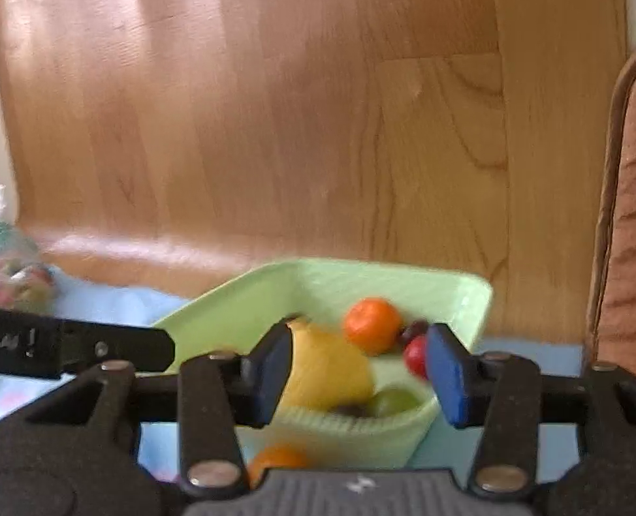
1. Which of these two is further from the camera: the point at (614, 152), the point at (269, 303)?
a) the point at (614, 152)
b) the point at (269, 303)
b)
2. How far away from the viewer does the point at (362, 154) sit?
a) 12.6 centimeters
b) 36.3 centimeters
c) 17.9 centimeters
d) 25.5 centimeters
b)
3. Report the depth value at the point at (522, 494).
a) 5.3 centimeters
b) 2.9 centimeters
a)
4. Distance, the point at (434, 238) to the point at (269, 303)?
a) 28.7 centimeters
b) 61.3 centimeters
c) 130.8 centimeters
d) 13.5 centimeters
d)
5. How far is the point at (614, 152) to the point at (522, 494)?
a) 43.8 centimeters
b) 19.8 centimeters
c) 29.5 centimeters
c)
